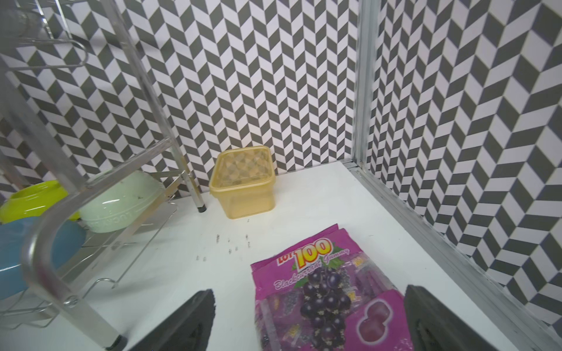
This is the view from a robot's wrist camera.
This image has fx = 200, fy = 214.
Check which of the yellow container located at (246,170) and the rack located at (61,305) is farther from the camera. yellow container
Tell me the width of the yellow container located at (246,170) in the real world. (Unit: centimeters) 11.4
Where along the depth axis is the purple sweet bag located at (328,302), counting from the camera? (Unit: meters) 0.191
